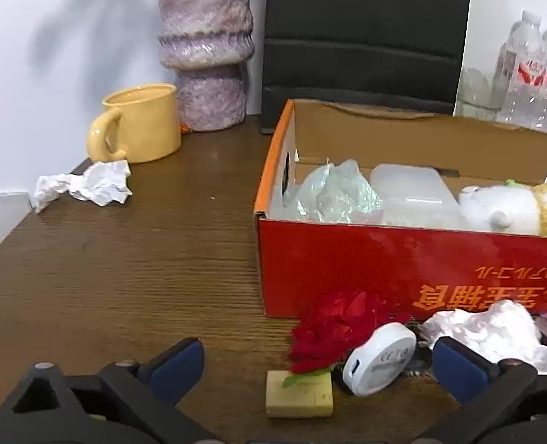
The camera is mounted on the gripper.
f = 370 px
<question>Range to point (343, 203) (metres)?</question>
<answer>approximately 0.231 m</answer>
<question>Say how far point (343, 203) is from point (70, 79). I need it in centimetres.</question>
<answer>approximately 60.2 cm</answer>
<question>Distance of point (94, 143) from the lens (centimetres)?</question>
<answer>approximately 35.5 cm</answer>
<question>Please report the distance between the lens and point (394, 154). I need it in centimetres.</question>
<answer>approximately 37.6 cm</answer>
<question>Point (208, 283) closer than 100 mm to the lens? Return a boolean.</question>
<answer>false</answer>
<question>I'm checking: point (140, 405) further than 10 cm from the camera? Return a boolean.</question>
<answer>false</answer>
